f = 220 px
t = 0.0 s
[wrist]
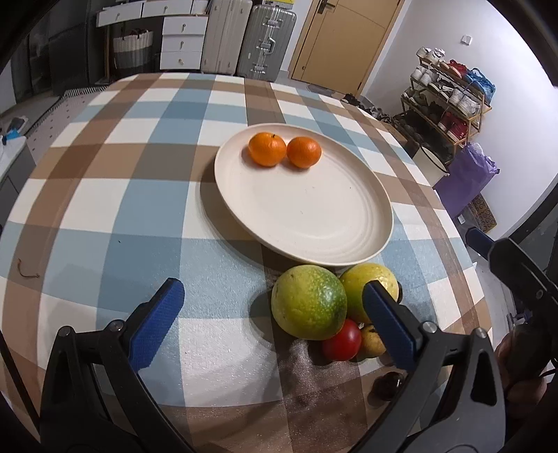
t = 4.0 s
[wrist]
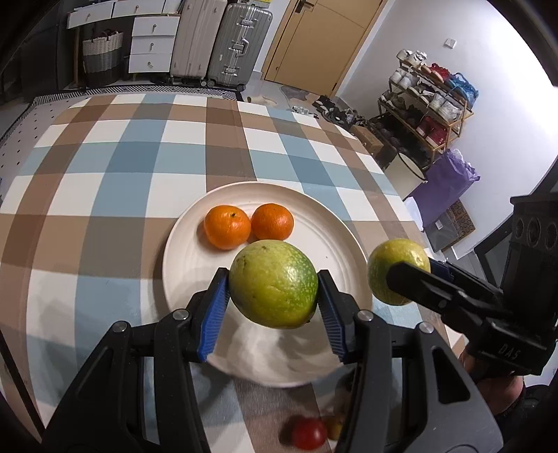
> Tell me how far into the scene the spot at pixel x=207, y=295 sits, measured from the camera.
Around 3.6 inches
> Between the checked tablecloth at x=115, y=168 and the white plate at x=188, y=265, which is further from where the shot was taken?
The checked tablecloth
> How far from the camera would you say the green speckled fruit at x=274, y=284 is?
Around 3.9 inches
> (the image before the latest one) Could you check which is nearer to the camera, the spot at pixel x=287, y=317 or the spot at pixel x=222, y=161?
The spot at pixel x=287, y=317
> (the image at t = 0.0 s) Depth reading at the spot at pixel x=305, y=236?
Around 8.2 inches
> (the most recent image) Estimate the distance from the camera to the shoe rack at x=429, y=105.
Around 42.3 inches
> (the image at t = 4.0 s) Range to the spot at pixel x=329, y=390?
Around 6.2 inches
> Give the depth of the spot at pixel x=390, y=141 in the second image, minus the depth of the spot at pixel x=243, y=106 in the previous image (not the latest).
42.6 inches
